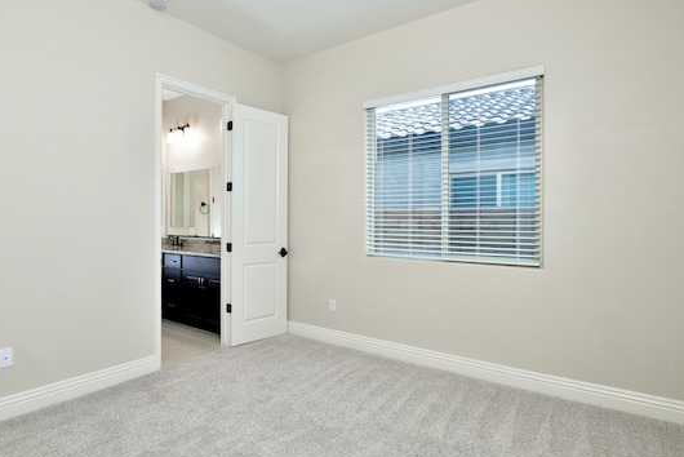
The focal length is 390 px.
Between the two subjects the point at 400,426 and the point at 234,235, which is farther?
the point at 234,235

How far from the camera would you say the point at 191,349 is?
3594 mm

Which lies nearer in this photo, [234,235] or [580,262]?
[580,262]

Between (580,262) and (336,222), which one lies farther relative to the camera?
(336,222)

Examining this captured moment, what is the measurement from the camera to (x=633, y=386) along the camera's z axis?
254cm

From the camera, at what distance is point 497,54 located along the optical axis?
2943mm

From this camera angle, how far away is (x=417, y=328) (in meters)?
3.33

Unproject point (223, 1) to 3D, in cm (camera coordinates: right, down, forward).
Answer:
(-90, -173, 294)

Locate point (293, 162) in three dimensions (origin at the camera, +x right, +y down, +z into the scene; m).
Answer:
(-0.51, -0.69, 4.07)

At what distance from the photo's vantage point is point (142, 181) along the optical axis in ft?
9.75

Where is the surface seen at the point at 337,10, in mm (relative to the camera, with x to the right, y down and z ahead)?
(-41, -1728, 3110)

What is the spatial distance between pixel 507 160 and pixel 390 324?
1.64 m

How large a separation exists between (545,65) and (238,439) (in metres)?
3.06

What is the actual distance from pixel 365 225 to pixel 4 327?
2655 millimetres

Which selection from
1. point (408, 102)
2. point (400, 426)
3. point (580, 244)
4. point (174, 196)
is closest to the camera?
point (400, 426)

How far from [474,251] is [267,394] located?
1847 mm

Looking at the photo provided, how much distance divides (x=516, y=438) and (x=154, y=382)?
239 cm

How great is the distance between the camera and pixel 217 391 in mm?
2671

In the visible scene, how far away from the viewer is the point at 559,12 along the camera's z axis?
2.72m

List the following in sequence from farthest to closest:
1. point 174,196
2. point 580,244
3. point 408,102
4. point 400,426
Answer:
point 174,196 > point 408,102 > point 580,244 > point 400,426

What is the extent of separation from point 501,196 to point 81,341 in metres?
3.14

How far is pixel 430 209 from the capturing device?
10.9 ft

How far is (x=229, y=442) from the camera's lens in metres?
2.07
